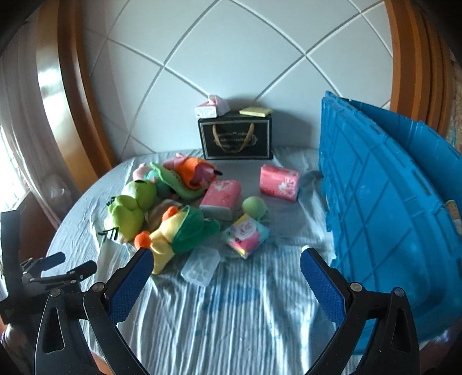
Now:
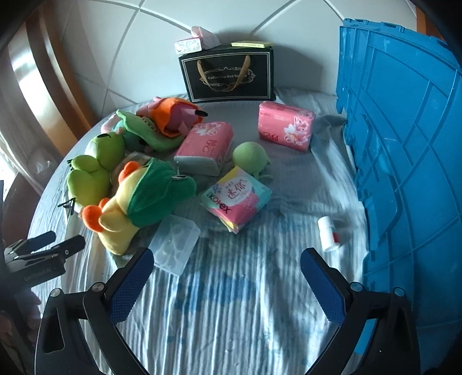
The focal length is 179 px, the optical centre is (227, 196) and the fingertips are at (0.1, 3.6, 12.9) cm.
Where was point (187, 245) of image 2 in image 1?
[211, 266]
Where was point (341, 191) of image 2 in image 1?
[319, 228]
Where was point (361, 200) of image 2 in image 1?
[328, 231]
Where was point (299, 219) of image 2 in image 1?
[288, 249]
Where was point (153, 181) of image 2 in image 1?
[193, 221]
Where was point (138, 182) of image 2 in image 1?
[182, 220]
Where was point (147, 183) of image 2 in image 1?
[189, 222]
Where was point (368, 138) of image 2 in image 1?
[331, 191]
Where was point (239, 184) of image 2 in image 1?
[247, 225]
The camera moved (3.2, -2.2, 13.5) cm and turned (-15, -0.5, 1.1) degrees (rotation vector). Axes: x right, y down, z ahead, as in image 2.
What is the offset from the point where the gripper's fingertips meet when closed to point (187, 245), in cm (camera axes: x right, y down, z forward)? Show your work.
Match in image 1: (211, 266)
Lens distortion: too large to triangulate
Depth by eye ≈ 26.5 cm
Right of the camera ≈ -6.2 cm
Down from the camera ≈ 7.5 cm
From the fingertips = (right, down, depth) - fingertips = (-6.2, 7.5, 26.5) - (0.1, 3.6, 12.9) = (-6.3, 3.9, 13.6) cm
Would the fingertips close on that exact spot? no
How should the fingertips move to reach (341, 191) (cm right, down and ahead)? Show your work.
Match in image 1: (319, 228)
Lens distortion: too large to triangulate
Depth by eye ≈ 26.9 cm
Right of the camera ≈ 20.1 cm
Down from the camera ≈ -1.0 cm
From the fingertips = (right, down, depth) - fingertips = (20.1, -1.0, 26.9) - (0.1, 3.6, 12.9) = (20.0, -4.6, 14.0) cm
Would the fingertips close on that exact spot? no
